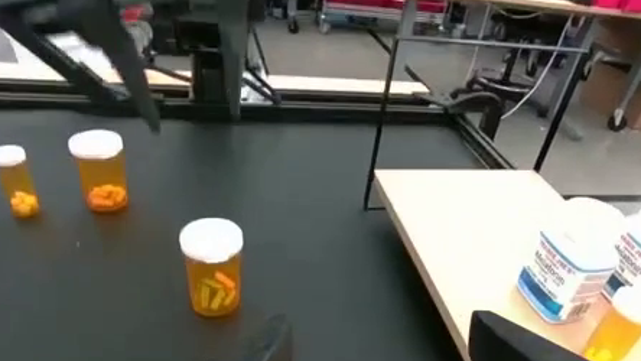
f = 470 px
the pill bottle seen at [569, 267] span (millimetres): 90
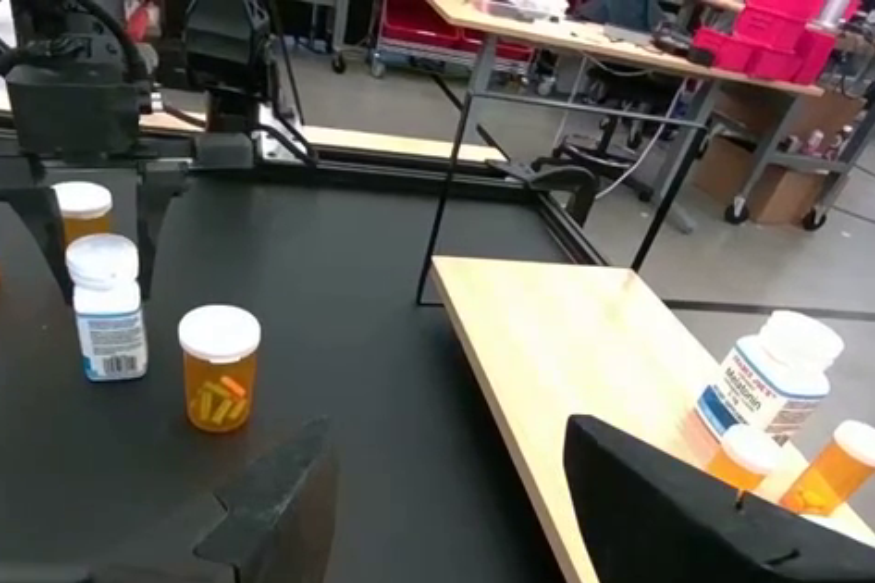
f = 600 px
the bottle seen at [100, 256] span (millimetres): 93
